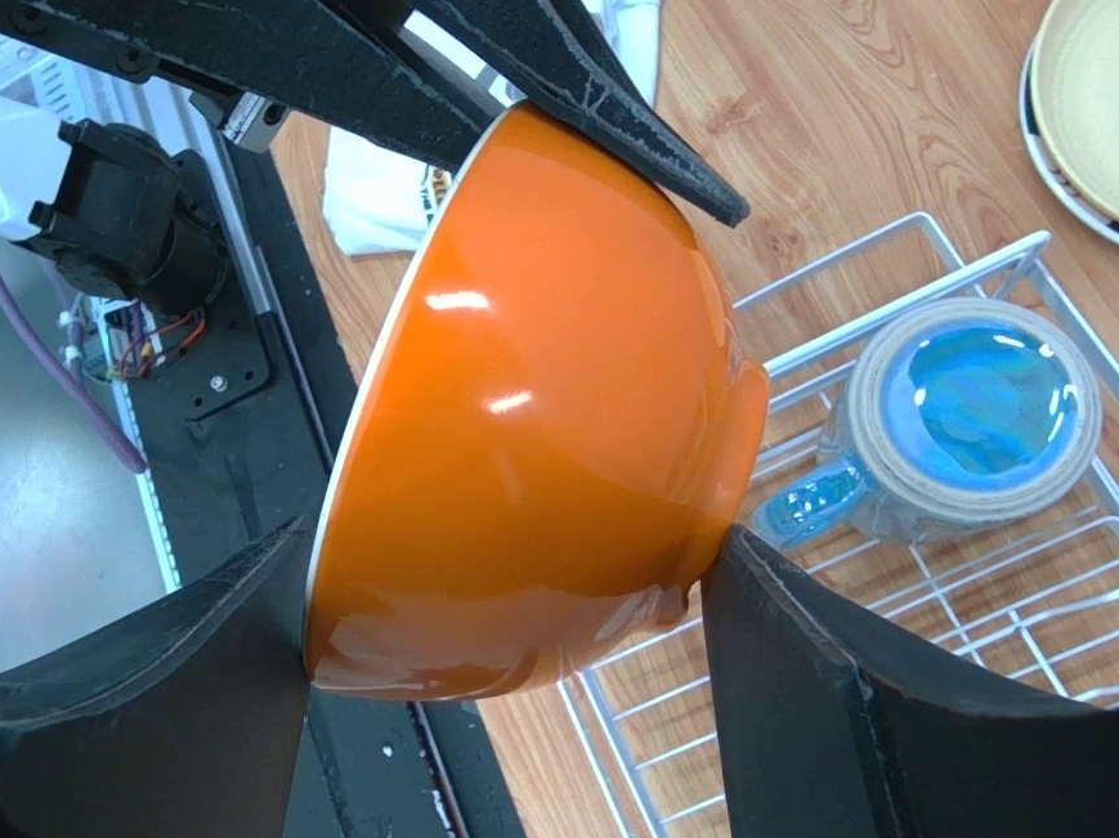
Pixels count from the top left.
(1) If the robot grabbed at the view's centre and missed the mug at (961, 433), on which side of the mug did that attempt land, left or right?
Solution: Left.
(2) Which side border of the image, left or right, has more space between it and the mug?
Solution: Left.
